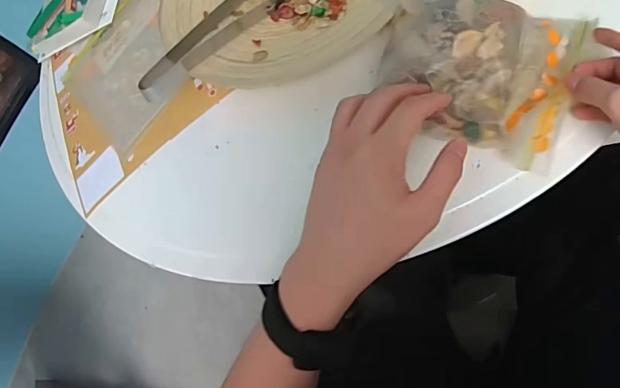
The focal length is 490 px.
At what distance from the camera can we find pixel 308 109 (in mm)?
455

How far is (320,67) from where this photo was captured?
1.471ft

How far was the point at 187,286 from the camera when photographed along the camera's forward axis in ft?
3.635

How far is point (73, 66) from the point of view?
0.622 m

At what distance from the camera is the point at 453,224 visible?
0.394 meters

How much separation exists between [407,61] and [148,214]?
30.1 centimetres

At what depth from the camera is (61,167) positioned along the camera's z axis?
0.575m

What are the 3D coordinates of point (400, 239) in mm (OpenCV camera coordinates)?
(57, 29, 306)

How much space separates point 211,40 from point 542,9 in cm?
33.5

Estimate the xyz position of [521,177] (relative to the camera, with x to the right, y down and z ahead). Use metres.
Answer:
(0.172, -0.016, 0.377)

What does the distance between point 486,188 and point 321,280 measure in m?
0.170

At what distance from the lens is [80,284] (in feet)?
4.237

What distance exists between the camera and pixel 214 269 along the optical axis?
45.8 centimetres

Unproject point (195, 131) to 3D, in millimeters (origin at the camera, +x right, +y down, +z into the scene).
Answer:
(-122, -66, 503)

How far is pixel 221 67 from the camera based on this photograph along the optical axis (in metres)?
0.477
